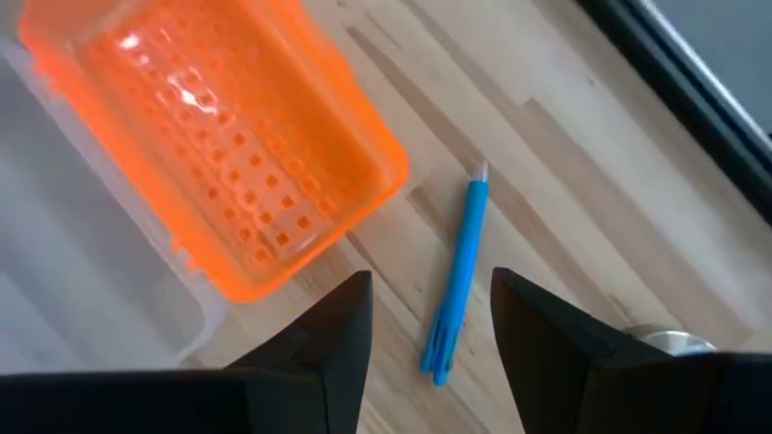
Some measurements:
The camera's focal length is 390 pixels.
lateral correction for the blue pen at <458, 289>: right
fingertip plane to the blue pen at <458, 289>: 4.6 inches
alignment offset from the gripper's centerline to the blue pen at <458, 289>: right: 1.2 inches, down: 2.9 inches
